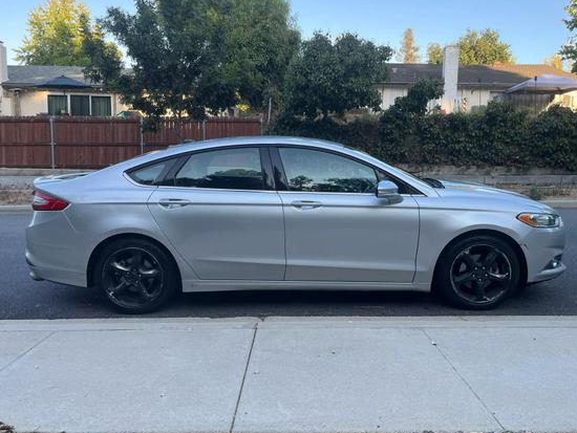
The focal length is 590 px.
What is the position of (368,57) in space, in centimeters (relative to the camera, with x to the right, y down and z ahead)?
(217, -432, 1580)

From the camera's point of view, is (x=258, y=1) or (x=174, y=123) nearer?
(x=174, y=123)

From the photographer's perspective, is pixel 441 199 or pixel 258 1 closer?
pixel 441 199

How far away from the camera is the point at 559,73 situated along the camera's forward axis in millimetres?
34053

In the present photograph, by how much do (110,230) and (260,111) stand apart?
23844 mm

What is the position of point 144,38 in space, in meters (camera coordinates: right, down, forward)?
(-3.80, -4.70, 15.51)

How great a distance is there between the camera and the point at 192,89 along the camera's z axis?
16592 millimetres

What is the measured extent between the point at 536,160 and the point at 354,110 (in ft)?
18.9

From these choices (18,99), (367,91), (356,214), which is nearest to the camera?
(356,214)

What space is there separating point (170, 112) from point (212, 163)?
13486mm

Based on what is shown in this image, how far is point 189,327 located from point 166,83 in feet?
41.2

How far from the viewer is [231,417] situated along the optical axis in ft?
11.0

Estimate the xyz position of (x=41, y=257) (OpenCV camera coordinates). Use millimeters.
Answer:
(-2281, 377, 5475)

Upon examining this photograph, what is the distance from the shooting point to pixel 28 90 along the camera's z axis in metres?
30.2

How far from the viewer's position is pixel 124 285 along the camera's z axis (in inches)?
211

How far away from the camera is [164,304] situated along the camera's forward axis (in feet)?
18.1

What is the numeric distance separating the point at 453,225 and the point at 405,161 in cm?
1317

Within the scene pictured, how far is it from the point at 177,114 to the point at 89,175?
1234 cm

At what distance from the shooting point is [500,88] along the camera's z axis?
105 ft

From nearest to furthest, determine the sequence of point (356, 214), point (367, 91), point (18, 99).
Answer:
point (356, 214) → point (367, 91) → point (18, 99)

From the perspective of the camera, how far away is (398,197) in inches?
204

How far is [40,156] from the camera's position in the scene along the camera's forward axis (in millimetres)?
19307
